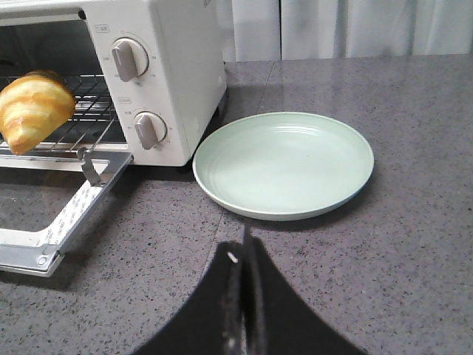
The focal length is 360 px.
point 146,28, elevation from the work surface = 0.18m.
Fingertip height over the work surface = 0.16m.
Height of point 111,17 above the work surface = 0.19m.
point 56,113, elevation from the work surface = 0.10m.
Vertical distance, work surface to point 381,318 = 0.00m.
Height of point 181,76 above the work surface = 0.12m.
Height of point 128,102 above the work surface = 0.11m.
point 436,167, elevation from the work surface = 0.00m.
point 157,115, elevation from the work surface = 0.09m.
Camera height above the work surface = 0.26m.
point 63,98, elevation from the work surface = 0.10m.
